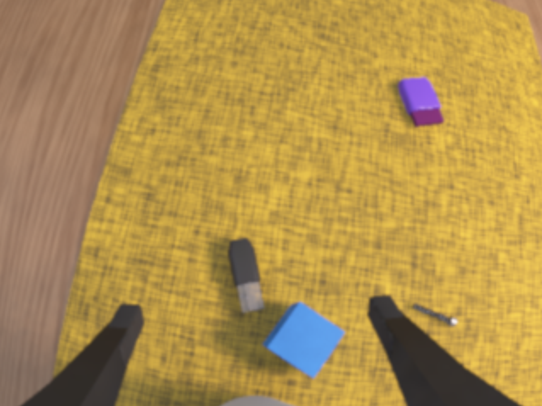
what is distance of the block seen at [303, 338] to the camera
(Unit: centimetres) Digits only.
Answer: 19.5
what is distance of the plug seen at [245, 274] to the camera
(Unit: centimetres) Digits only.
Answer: 21.6
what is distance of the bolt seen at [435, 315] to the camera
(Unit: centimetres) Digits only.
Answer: 22.9
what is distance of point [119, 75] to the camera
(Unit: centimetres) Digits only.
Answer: 26.2
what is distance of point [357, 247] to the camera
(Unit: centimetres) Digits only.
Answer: 24.2
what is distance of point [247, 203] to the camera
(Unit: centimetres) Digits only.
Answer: 24.3
